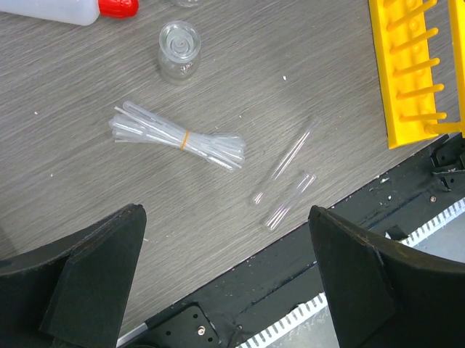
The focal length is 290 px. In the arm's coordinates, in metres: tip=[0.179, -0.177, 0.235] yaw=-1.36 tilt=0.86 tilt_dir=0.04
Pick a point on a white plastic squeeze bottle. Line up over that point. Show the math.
White plastic squeeze bottle: pixel (81, 12)
Spot straight below the gripper: (194, 183)
Error right in the picture ≈ -0.119 m
Error up in the picture ≈ 0.181 m
Picture right, in the arm's axes = (cos(yaw), sin(yaw)) = (cos(-1.36), sin(-1.36)) = (0.209, -0.978)
Picture up, in the arm's axes = (-sin(yaw), cos(yaw)) = (0.978, 0.209)
Move = error right × picture right + error up × picture up = -0.119 × (0.209, -0.978) + 0.181 × (0.978, 0.209) = (0.152, 0.154) m
New position = tip + move = (0.179, -0.177) + (0.152, 0.154) = (0.331, -0.023) m
Distance to move = √(0.152² + 0.154²) = 0.216 m
Lined up to begin with (within 0.02 m)? 0.216 ≥ 0.02, so no
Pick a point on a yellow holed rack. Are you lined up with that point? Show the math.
Yellow holed rack: pixel (401, 35)
Spot straight below the gripper: (194, 183)
Error right in the picture ≈ 0.287 m
Error up in the picture ≈ 0.207 m
Picture right, in the arm's axes = (cos(yaw), sin(yaw)) = (cos(-1.36), sin(-1.36)) = (0.209, -0.978)
Picture up, in the arm's axes = (-sin(yaw), cos(yaw)) = (0.978, 0.209)
Move = error right × picture right + error up × picture up = 0.287 × (0.209, -0.978) + 0.207 × (0.978, 0.209) = (0.262, -0.237) m
New position = tip + move = (0.179, -0.177) + (0.262, -0.237) = (0.441, -0.414) m
Distance to move = √(0.262² + (-0.237)²) = 0.353 m
Lined up (within 0.02 m)? 0.353 ≥ 0.02, so no
